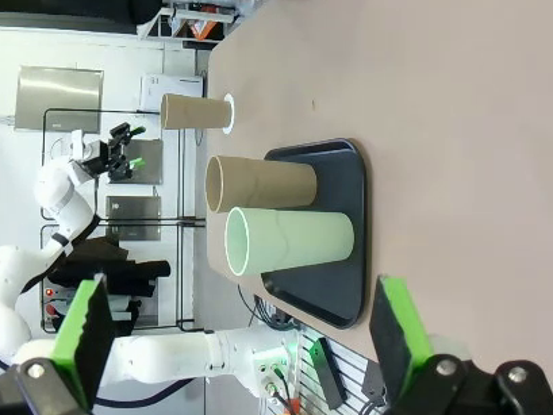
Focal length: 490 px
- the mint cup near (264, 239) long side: 17.3 cm
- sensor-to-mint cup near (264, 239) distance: 58.1 cm
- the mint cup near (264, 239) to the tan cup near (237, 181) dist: 12.4 cm
